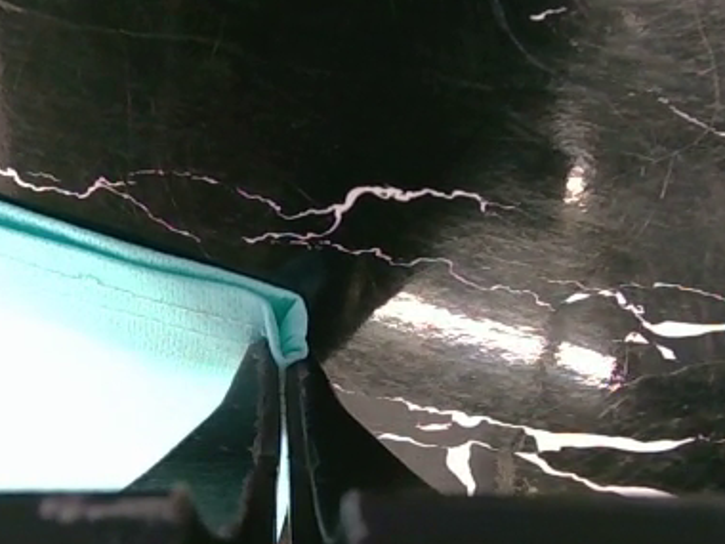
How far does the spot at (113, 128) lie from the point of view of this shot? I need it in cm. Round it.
12
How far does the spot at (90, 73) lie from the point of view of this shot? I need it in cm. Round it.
11
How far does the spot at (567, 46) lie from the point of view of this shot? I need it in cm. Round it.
10
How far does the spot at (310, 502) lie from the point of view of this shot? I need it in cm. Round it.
8
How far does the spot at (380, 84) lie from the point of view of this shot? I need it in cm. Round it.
11
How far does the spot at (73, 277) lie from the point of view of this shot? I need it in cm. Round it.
14
